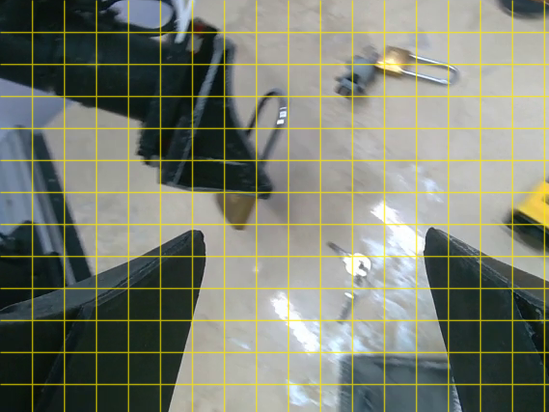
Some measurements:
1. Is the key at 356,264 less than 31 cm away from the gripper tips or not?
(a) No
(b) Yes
(b) Yes
